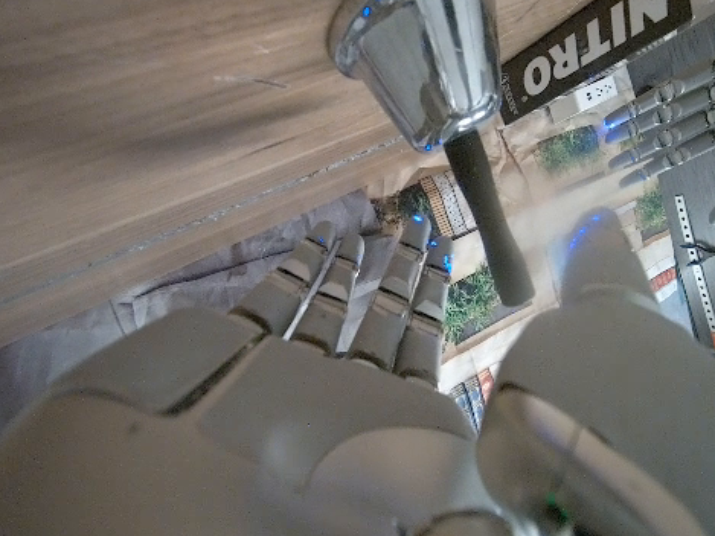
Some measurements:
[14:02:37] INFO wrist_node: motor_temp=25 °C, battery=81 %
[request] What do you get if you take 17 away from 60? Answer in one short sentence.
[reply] Taking 17 away from 60 leaves 43.
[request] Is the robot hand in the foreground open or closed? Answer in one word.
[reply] Open
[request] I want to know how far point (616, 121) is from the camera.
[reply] 35.3 centimetres
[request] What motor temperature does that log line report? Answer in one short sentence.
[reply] The log line reports a motor temperature of 25 °C.
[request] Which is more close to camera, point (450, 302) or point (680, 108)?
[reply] point (680, 108)
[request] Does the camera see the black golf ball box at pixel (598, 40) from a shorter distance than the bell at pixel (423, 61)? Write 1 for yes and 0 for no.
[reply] 0
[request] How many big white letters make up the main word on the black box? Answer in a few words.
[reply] Five letters
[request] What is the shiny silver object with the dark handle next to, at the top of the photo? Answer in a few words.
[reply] The black box with white lettering
